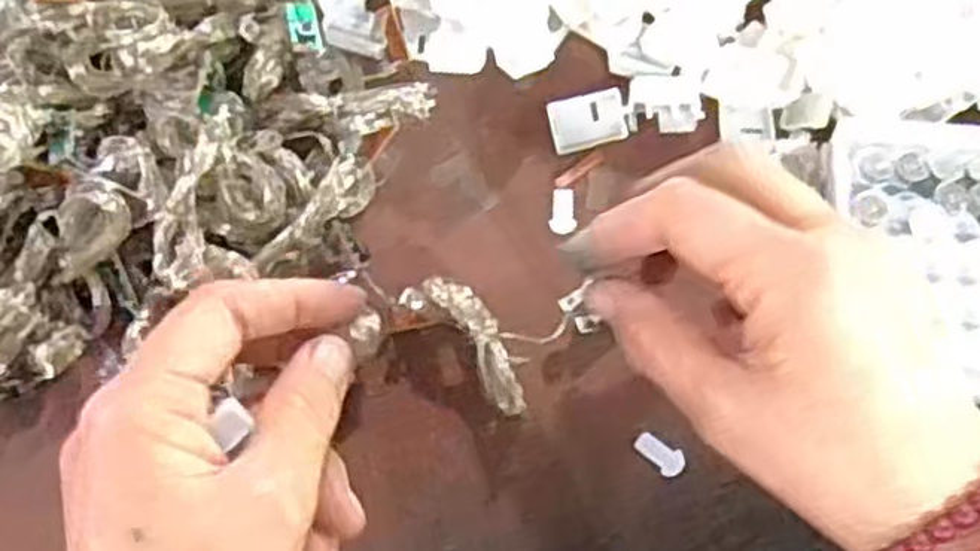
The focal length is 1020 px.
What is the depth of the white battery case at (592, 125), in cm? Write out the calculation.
Edges: (550, 131), (626, 112)
True size ≈ 2.9 cm
Size in the image = sqrt((626 - 550)^2 + (131 - 112)^2) = 78 px
Distance = focal length * true size / size in the image = 1020 * 2.9 / 78 = 37.9 cm
